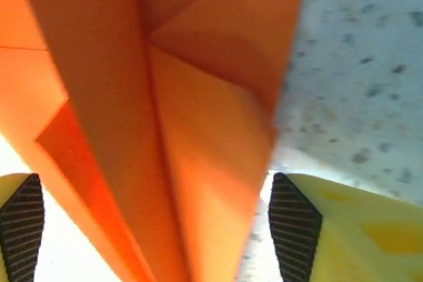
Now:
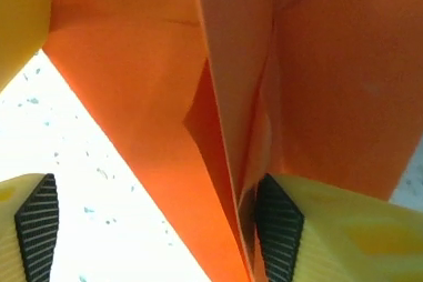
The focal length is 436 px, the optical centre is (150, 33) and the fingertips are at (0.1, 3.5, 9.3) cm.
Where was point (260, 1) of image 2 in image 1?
[120, 31]
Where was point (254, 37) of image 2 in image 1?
[118, 61]
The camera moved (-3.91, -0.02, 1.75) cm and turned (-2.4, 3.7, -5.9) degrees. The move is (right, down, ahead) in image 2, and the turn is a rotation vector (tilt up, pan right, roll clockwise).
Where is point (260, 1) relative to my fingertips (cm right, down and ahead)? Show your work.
Same point in image 1: (120, 31)
Lens distortion: small
With the camera's turn undone = (120, 31) rotated by (2.4, -3.7, 5.9) degrees = (93, 8)
Shift in x = 93 - 260 = -167 px
Pixels from centre = 93 - 150 = -57 px
Depth = (focal length * move right - pixels from centre * move ahead) / shift = (436 * (-3.91) - (-57) * 1.75) / (-167) = (-1704.76 - (-99.75)) / (-167) = -1605.01 / (-167) = 9.6 cm
Right of the camera = (x - centre x) * depth / focal length = (260 - 150) * 9.6 / 436 = 2.4 cm
Down from the camera = (y - centre y) * depth / focal length = (1 - 33) * 9.6 / 436 = -0.7 cm
From the fingertips = (right, down, depth) - fingertips = (2.4, -0.7, 9.6) - (0.1, 3.5, 9.3) = (2.3, -4.2, 0.3) cm
Between the fingers? no
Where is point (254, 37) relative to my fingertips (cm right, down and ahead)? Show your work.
Same point in image 1: (118, 61)
Lens distortion: small
With the camera's turn undone = (118, 61) rotated by (2.4, -3.7, 5.9) degrees = (88, 38)
Shift in x = 88 - 254 = -166 px
Pixels from centre = 88 - 150 = -62 px
Depth = (focal length * move right - pixels from centre * move ahead) / shift = (436 * (-3.91) - (-62) * 1.75) / (-166) = (-1704.76 - (-108.5)) / (-166) = -1596.26 / (-166) = 9.6 cm
Right of the camera = (x - centre x) * depth / focal length = (254 - 150) * 9.6 / 436 = 2.3 cm
Down from the camera = (y - centre y) * depth / focal length = (37 - 33) * 9.6 / 436 = 0.1 cm
From the fingertips = (right, down, depth) - fingertips = (2.3, 0.1, 9.6) - (0.1, 3.5, 9.3) = (2.2, -3.4, 0.3) cm
Between the fingers? no
